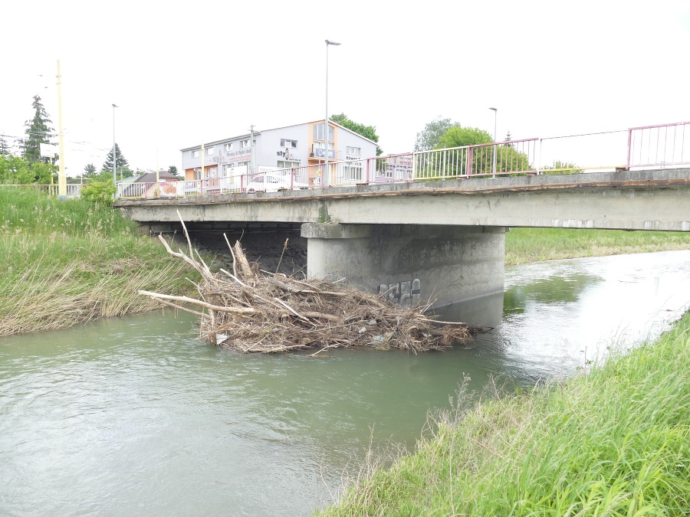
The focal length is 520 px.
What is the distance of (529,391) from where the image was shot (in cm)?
996

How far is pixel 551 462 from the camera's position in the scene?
4.06m

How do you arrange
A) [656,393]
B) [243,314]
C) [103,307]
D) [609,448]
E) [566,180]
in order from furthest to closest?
[103,307] > [243,314] > [566,180] > [656,393] > [609,448]

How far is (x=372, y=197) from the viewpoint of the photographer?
15.3 meters

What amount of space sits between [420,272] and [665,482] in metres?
15.8

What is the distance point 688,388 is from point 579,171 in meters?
6.88

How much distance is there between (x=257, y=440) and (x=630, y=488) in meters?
5.62

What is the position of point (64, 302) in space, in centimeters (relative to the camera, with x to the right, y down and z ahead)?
(-867, 137, 1602)

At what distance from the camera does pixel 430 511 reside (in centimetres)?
455

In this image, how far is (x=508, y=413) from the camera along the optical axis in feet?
24.5

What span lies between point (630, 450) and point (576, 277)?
27.1 metres

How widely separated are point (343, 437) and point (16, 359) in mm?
8658

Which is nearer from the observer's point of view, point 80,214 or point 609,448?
point 609,448

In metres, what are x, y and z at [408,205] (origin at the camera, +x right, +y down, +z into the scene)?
(1.78, -1.49, 14.56)

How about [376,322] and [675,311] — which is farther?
[675,311]

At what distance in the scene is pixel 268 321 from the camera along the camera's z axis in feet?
43.2

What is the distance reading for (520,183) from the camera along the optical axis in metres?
11.9

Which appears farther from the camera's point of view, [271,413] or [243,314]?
[243,314]

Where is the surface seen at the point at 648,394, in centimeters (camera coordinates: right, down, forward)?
(296, 132, 506)

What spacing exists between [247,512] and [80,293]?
43.6ft

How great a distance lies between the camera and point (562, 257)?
3984 cm

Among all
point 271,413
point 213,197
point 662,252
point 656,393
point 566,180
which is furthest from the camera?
point 662,252

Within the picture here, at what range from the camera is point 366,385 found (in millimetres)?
10758
